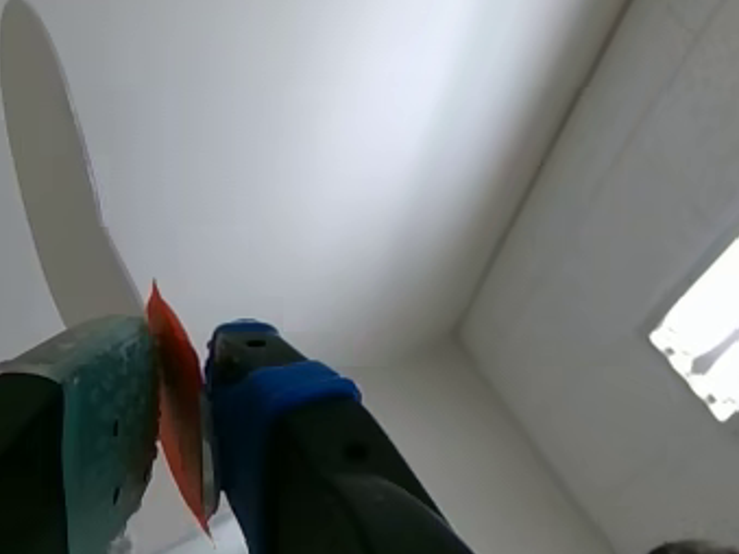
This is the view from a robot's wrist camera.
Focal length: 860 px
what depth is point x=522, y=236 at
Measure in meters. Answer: 2.26
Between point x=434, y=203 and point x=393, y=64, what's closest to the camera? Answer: point x=393, y=64
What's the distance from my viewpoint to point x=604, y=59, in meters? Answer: 1.82
